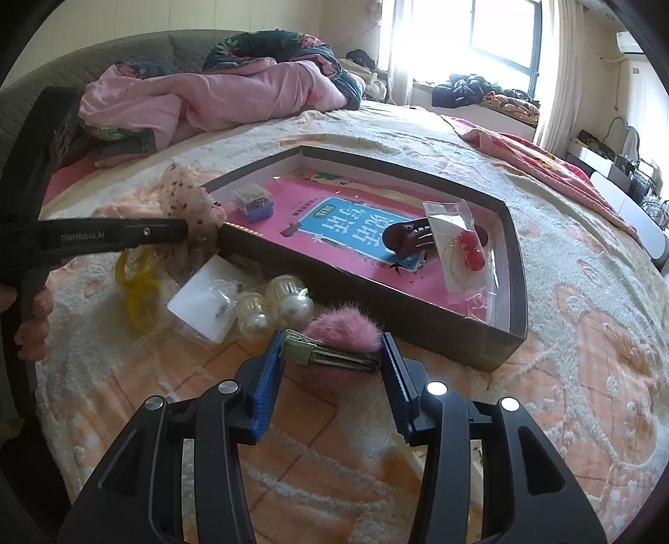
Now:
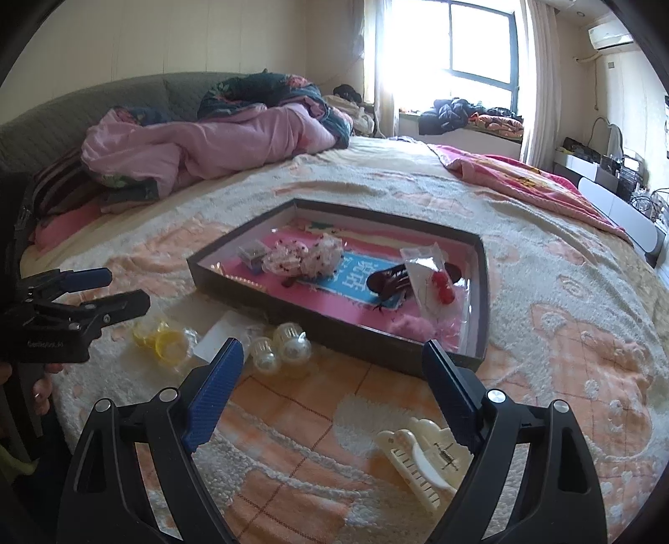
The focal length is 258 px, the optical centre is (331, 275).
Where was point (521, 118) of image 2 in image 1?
[538, 103]
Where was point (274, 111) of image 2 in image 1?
[284, 66]
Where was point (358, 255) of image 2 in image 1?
[371, 208]
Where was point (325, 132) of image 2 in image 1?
[336, 91]
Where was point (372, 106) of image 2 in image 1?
[386, 73]
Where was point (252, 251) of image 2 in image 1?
[248, 196]
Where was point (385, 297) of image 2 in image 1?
[403, 255]
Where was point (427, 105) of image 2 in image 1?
[442, 78]
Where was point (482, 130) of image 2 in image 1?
[497, 109]
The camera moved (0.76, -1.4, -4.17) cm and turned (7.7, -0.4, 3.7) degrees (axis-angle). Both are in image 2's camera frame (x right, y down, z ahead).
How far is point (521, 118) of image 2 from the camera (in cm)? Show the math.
Same point in image 1: (538, 103)
Lens distortion: too large to triangulate
Depth by eye ≈ 182.9 cm
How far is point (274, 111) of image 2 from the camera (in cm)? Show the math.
Same point in image 1: (284, 66)
Lens distortion: too large to triangulate
Depth by eye ≈ 77.7 cm
